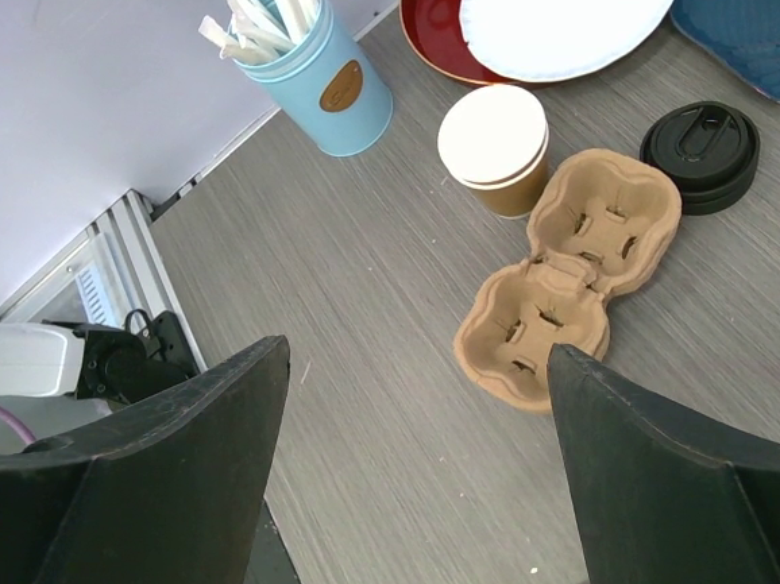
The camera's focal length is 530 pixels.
> Compared with panning right, does panning the camera left carry less or more chance of the black lid blocking the middle of the view?
Less.
> If the wrist camera were rolled a full turn about its viewing axis before the shot, which side of the blue cup would the black lid appear on, right or left?
Right.
> Are both of these false from the camera's view: 'the blue cup is right of the gripper' and 'the gripper is left of the blue cup'?
Yes.
